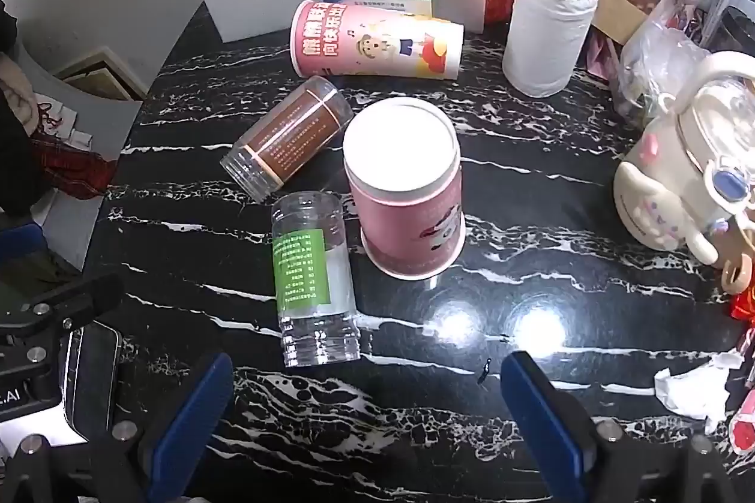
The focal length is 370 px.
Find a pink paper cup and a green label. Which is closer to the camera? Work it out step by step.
Pink paper cup: pixel (332, 36), depth ≈ 30.9 cm
Green label: pixel (299, 253), depth ≈ 26.0 cm
Depths: 26.0 < 30.9
Closer: green label
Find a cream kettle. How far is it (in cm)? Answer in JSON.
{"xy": [656, 190], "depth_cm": 19.5}
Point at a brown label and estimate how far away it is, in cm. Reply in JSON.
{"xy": [302, 126], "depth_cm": 29.6}
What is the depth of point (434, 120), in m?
0.183
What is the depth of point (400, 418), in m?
0.270
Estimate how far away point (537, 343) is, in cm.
26.8
